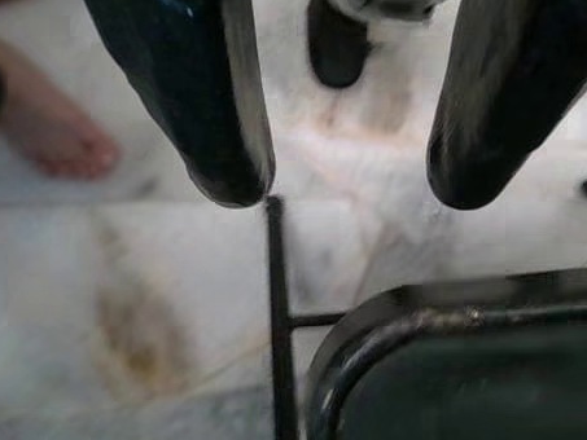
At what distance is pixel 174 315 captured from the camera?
2.128 feet

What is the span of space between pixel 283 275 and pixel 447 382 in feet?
1.063

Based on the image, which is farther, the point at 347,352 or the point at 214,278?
the point at 214,278

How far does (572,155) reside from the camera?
0.639m

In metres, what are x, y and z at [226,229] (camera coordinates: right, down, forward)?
(-0.081, 0.011, 0.641)

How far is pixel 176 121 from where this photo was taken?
6.8cm

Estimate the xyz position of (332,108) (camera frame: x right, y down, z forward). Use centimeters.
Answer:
(4.8, -13.6, 62.9)

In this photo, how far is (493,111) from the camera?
0.071 m

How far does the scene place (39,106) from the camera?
0.578 metres

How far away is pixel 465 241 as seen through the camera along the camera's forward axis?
65.0cm

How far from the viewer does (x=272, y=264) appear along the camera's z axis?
0.537 metres

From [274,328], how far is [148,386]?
0.866 ft

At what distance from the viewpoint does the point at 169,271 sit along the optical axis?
64.5 centimetres

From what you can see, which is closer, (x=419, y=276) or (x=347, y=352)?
(x=347, y=352)

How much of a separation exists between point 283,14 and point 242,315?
0.364 m

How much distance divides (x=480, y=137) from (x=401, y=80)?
0.580m

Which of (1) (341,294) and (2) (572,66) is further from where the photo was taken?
(1) (341,294)

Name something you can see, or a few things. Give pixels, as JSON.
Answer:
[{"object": "chair seat", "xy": [533, 404]}]
